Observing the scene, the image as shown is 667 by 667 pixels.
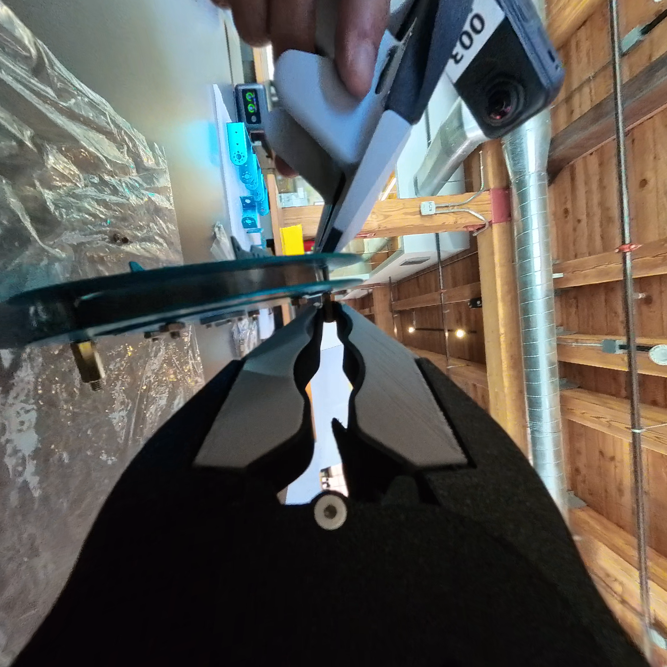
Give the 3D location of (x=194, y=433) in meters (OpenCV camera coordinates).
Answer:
(-0.035, 0.025, 0.070)

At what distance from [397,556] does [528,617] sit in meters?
0.019

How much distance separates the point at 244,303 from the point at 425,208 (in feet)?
9.774

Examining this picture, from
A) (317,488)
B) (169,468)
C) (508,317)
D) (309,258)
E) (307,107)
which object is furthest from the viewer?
(508,317)

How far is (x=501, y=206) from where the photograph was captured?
2.782m

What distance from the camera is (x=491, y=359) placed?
305.5cm

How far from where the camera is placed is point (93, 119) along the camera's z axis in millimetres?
138

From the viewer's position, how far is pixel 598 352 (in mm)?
2259

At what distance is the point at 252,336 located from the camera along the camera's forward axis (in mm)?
433

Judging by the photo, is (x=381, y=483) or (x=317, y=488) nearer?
(x=381, y=483)

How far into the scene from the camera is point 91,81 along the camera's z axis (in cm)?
14.0

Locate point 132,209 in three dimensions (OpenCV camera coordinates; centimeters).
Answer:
(-11.5, -7.1, 16.1)

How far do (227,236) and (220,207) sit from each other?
36mm

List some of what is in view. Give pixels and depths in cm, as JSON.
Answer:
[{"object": "disc", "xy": [173, 288], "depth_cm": 6.4}, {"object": "brass standoff", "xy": [88, 364], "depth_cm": 9.0}, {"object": "brass post", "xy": [327, 313], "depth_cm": 13.0}]

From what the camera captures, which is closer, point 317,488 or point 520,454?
point 520,454

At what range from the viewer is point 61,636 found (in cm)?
4.1

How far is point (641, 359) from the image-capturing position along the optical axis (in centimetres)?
197.0

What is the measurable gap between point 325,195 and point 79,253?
11.5 centimetres
